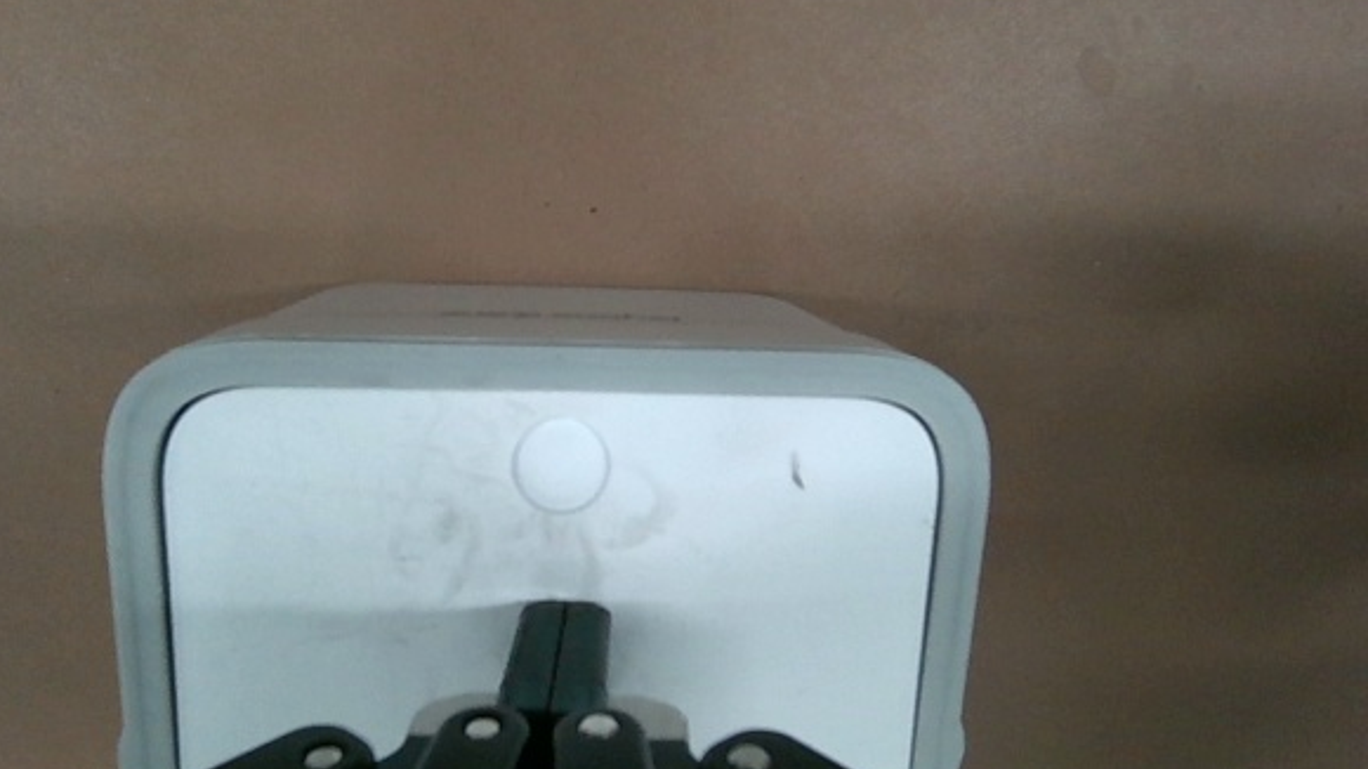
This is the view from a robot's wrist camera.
the round button seen at column 560, row 463 physical width: 0.6 inches
depth reading for the flat lid seen at column 331, row 536: 6.0 inches
